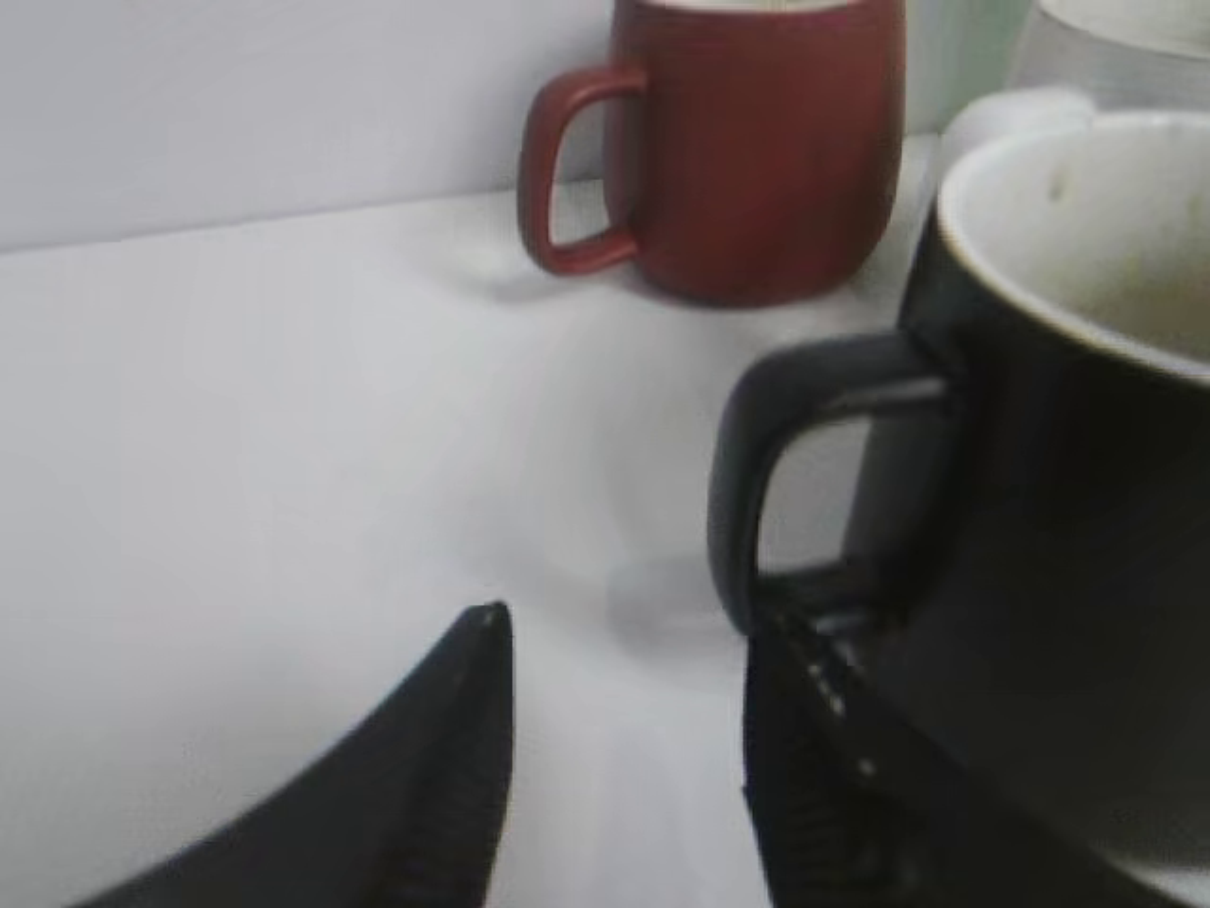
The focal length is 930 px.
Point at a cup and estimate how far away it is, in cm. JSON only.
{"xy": [753, 140], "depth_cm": 24.2}
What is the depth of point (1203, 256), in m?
0.157
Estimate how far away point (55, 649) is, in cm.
18.1
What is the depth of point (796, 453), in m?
0.217
